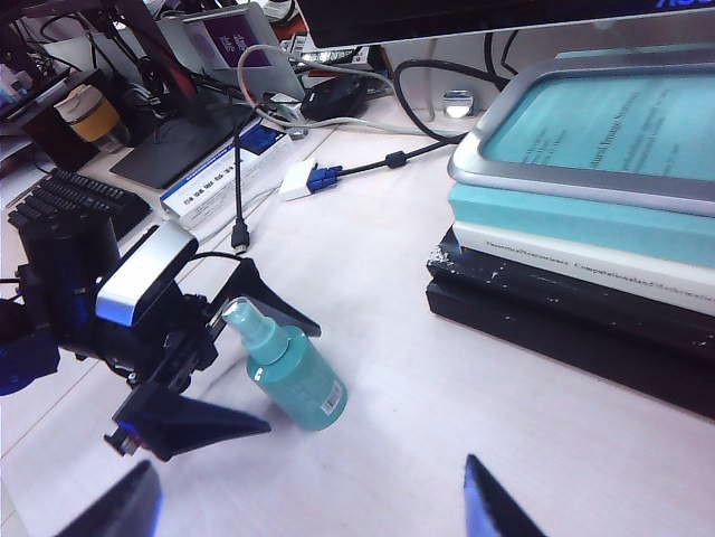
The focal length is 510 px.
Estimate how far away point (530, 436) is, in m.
0.315
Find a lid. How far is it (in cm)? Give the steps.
Position in the image: (83, 97)
Edge pixels: (62, 117), (95, 88)
Span in pixels = √((95 − 62)² + (117 − 88)²) = 44 px
Real span ≈ 8.2 cm
Depth = focal length × real span / span in pixels = 510 × 8.2 / 44 = 95.0 cm
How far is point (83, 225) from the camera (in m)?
0.368
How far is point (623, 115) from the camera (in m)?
0.332
